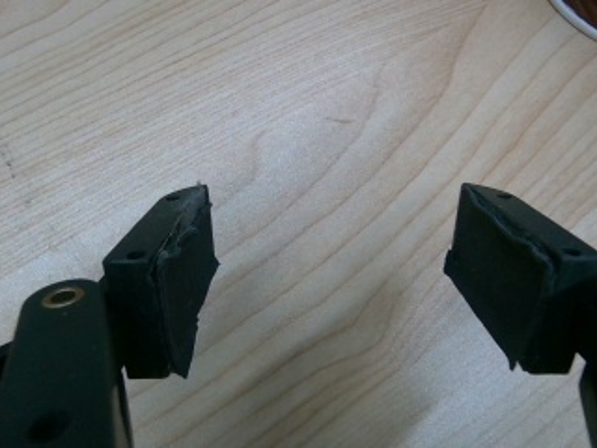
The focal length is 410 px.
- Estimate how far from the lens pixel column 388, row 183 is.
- 13.6 centimetres.
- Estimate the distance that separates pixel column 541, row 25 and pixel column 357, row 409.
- 16.5 centimetres.
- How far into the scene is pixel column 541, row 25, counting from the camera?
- 16.3 centimetres.
